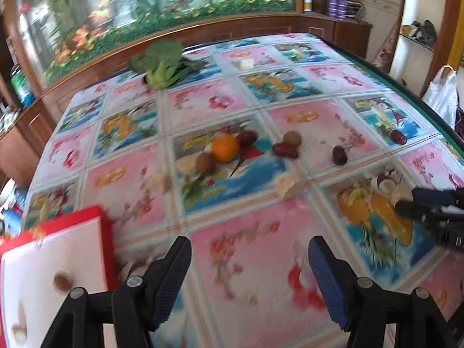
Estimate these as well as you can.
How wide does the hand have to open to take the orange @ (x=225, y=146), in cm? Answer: Around 3.0 cm, I'd say.
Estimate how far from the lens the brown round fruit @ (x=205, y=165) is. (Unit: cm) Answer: 22.8 cm, roughly.
